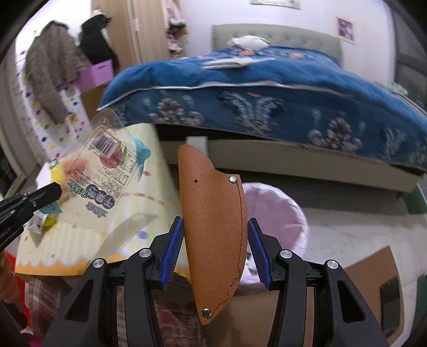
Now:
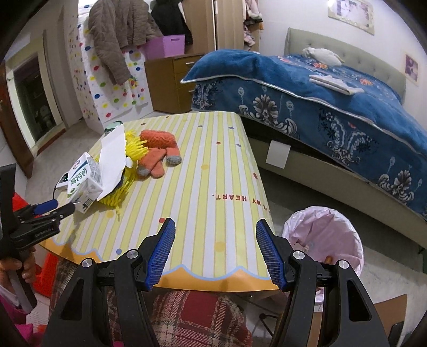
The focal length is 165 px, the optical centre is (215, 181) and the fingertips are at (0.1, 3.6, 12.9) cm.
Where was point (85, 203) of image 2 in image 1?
[38, 224]
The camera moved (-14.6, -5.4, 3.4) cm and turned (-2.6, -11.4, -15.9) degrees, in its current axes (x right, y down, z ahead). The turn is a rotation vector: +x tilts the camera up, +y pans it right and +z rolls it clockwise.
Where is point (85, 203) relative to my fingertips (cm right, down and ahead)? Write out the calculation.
Same point in image 1: (38, 224)
Lens distortion: too large to triangulate
Depth ≈ 21.3 cm
Right of the camera ≈ -21.9 cm
Down from the camera ≈ 3.8 cm
Offset = (right, down, depth) - fingertips = (-21.9, 3.8, 21.3) - (0.1, 3.6, 12.9) = (-22.0, 0.2, 8.4) cm
If I closed now, would that point be between the fingertips? no
